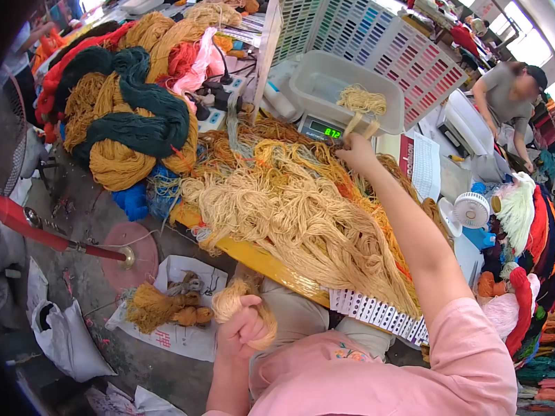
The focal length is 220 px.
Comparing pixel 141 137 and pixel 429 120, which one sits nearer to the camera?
pixel 141 137

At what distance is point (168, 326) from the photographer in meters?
0.86

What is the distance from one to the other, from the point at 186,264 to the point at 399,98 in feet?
3.49

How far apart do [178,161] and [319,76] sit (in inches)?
16.96

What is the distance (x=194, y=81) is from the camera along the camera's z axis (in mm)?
438

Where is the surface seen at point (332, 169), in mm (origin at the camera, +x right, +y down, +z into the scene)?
(120, -85, 457)

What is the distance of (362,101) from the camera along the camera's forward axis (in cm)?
48.7

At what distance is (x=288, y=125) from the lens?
512 mm

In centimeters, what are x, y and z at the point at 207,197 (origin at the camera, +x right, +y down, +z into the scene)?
(-14.6, -2.1, 43.0)

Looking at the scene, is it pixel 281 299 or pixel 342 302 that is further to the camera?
pixel 281 299

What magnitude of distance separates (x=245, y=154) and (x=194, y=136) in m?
0.13

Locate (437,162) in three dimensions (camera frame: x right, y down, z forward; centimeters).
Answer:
(48.2, -14.1, 51.2)

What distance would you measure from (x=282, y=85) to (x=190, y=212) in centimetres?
45.6

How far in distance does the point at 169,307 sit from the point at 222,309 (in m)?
0.71

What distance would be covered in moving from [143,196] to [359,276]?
51.0 centimetres

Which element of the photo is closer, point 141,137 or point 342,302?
point 141,137

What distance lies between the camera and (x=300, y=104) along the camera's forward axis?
0.48m

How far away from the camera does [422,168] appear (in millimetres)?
507

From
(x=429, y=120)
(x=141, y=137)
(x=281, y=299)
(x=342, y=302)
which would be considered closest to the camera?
(x=141, y=137)

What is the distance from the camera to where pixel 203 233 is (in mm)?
431

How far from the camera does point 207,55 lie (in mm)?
443

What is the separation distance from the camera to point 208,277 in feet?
3.06

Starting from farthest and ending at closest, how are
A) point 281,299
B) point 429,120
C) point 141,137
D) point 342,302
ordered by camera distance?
point 429,120 > point 281,299 > point 342,302 > point 141,137
